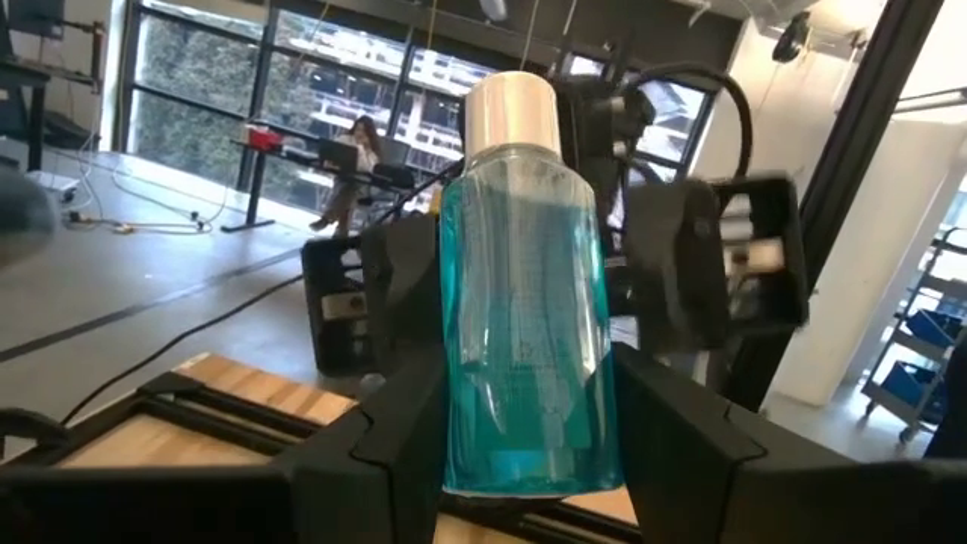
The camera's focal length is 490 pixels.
At its longest, the bottle near (532,443) measures roughly 9.0 cm.
A gripper closing on the bottle near (532,443) needs an opening of about 3.3 cm.
From the lens, the bottle near (532,443) is about 8.6 cm away.
